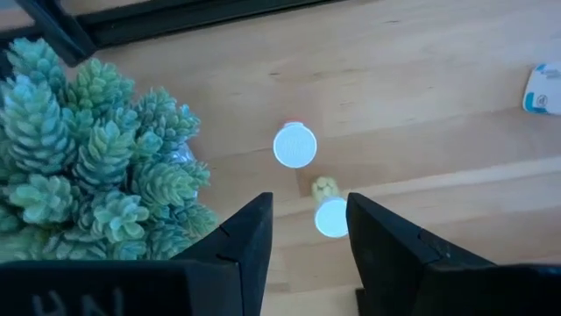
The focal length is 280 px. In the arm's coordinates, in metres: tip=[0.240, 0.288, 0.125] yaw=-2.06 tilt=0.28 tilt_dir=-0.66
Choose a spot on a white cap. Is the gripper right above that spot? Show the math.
White cap: pixel (294, 143)
Going straight down, the gripper lands at: (288, 171)
Error right in the picture ≈ 0.001 m
Error up in the picture ≈ 0.024 m
Picture right, in the arm's axes = (cos(yaw), sin(yaw)) = (cos(-2.06), sin(-2.06)) = (-0.470, -0.883)
Picture up, in the arm's axes = (-sin(yaw), cos(yaw)) = (0.883, -0.470)
Move = error right * picture right + error up * picture up = 0.001 * (-0.470, -0.883) + 0.024 * (0.883, -0.470) = (0.021, -0.012) m
Goal = tip + move = (0.240, 0.288) + (0.021, -0.012) = (0.261, 0.276) m
Length of the move = sqrt(0.021^2 + (-0.012)^2) = 0.024 m
Lined up (within 0.02 m)? 0.024 >= 0.02, so no
